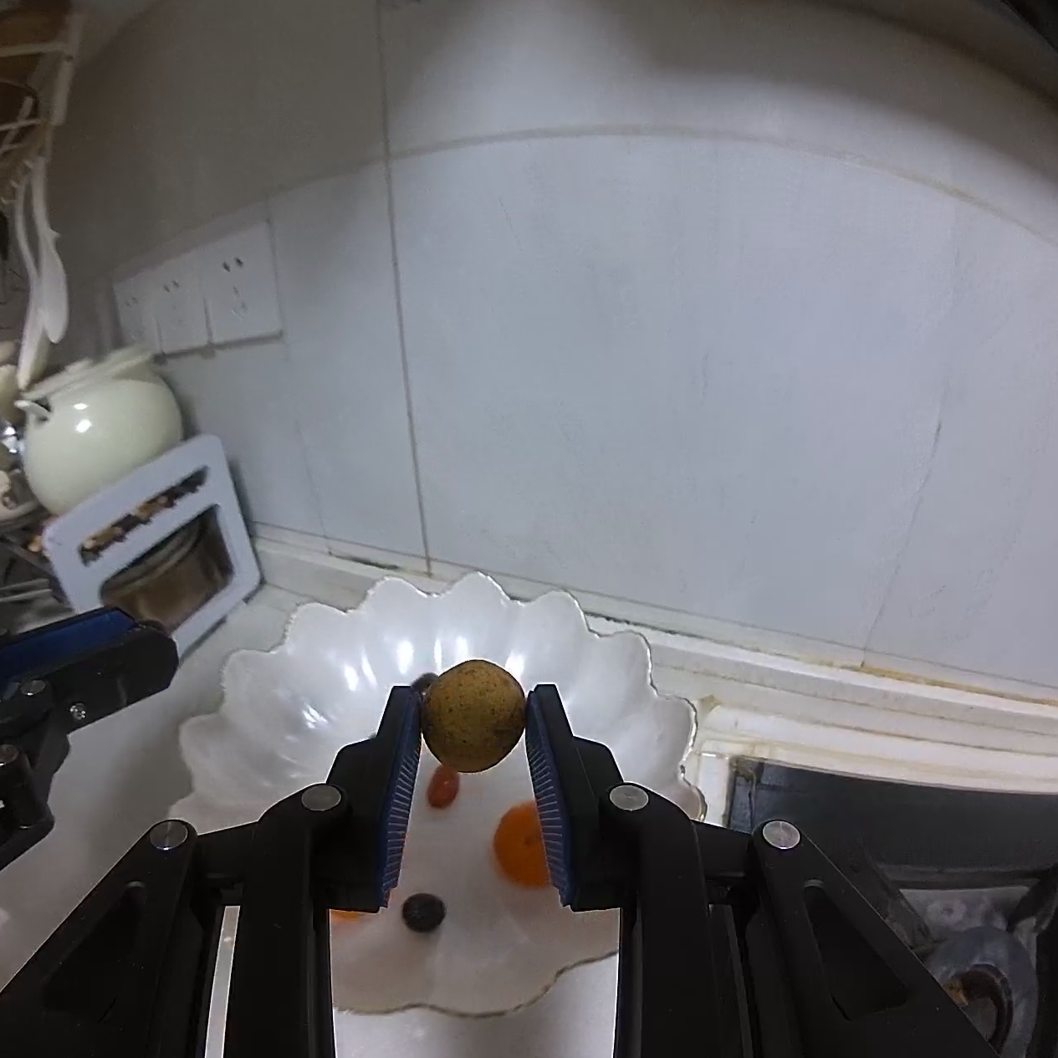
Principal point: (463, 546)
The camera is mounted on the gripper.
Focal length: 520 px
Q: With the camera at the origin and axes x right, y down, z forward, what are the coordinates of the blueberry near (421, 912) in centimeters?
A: (-2.5, 17.6, 21.4)
